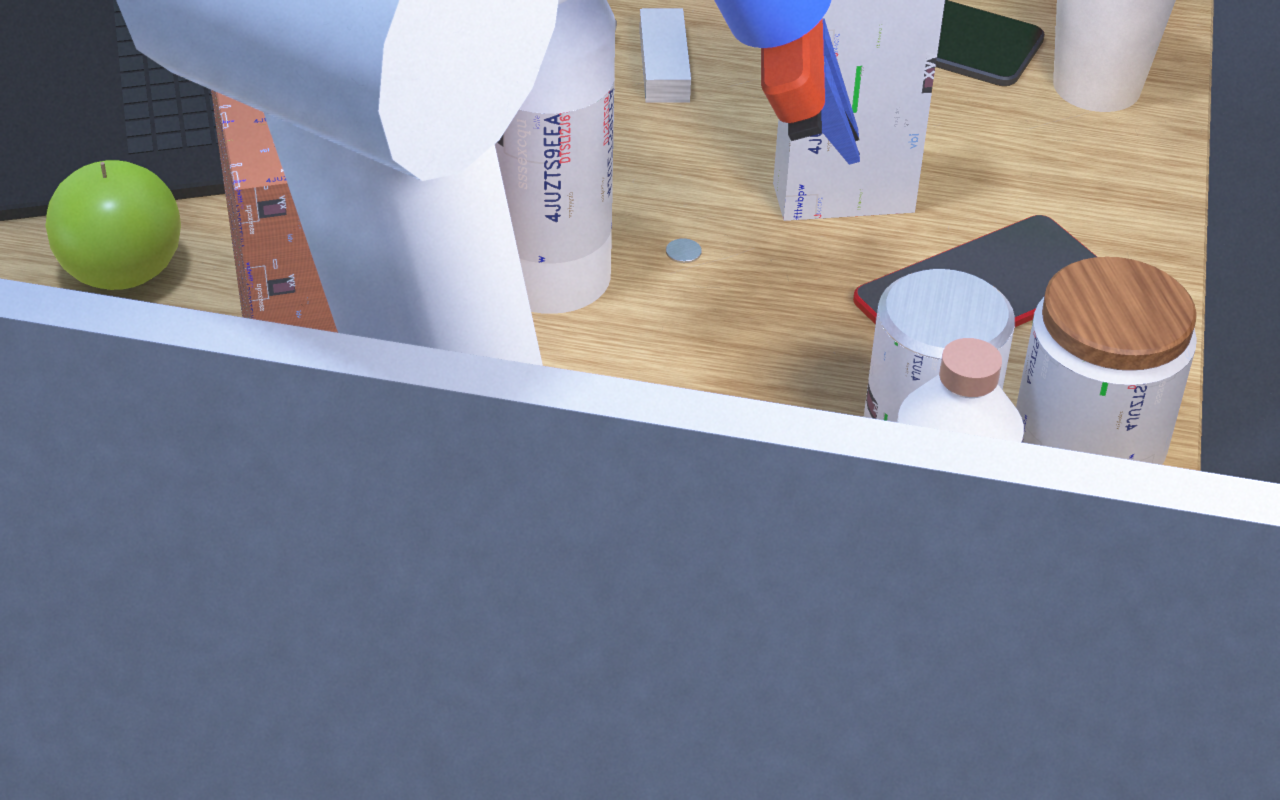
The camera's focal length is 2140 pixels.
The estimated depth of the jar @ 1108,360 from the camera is 1.15 m.
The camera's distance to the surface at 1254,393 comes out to 2.60 m.
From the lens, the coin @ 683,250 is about 1.36 m away.
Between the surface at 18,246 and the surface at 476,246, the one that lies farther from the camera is the surface at 18,246.
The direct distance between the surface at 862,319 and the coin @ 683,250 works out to 0.13 m.
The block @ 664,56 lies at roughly 1.49 m from the camera.
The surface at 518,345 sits 0.87 m from the camera.
